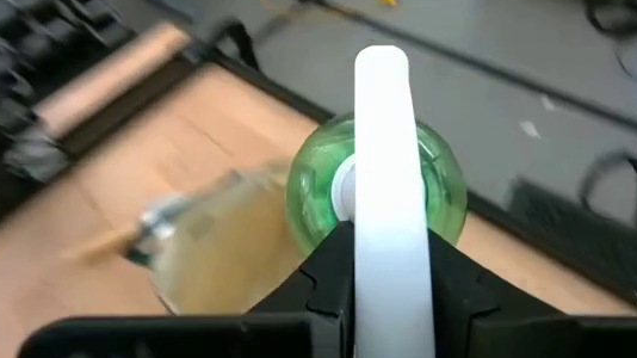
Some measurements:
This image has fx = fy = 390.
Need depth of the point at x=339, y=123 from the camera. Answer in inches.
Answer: 5.1 inches
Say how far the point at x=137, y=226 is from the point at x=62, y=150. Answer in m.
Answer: 0.204 meters
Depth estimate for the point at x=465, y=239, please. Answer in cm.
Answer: 43.8 centimeters
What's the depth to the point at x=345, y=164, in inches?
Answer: 4.6 inches
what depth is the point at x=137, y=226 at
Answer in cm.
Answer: 53.3 centimeters
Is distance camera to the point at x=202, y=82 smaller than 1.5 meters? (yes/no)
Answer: yes
